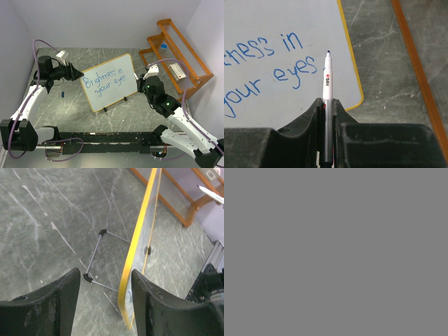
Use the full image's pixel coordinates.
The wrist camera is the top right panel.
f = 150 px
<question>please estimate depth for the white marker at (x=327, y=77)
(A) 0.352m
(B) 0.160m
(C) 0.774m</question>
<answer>(B)</answer>
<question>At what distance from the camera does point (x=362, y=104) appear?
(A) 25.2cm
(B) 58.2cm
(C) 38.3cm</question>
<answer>(C)</answer>
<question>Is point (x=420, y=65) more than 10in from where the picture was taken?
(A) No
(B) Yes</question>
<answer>(B)</answer>
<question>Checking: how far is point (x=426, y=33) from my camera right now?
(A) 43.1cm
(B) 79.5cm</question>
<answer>(A)</answer>
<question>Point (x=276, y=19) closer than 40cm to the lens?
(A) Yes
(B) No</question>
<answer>(A)</answer>
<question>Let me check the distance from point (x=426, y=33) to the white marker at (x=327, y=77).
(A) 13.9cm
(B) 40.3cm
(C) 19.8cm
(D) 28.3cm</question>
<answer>(B)</answer>
